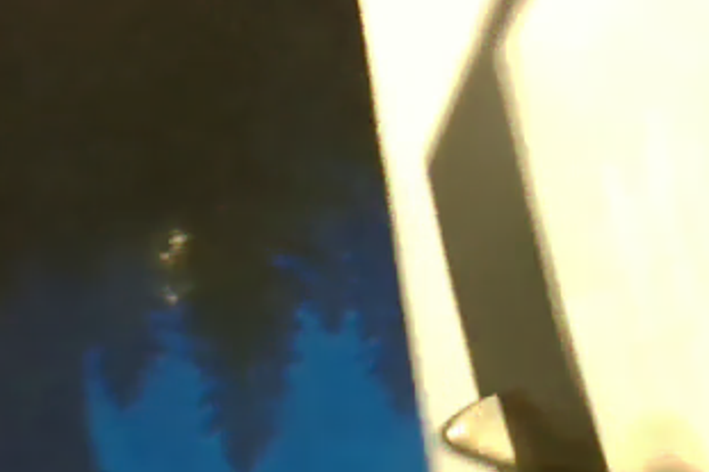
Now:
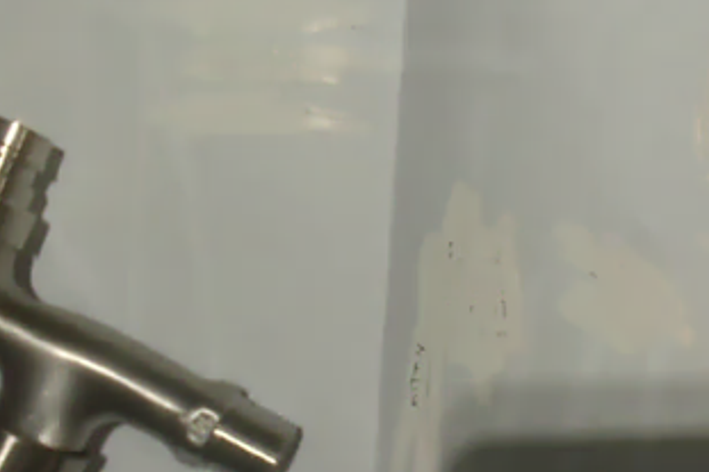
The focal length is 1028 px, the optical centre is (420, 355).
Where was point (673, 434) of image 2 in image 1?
out of view
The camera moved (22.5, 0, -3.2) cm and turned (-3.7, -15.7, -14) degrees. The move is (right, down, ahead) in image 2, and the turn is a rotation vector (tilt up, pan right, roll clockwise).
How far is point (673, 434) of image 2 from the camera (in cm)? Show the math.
In image 1: out of view, so can't triangulate
Depth by eye ≈ 26.5 cm
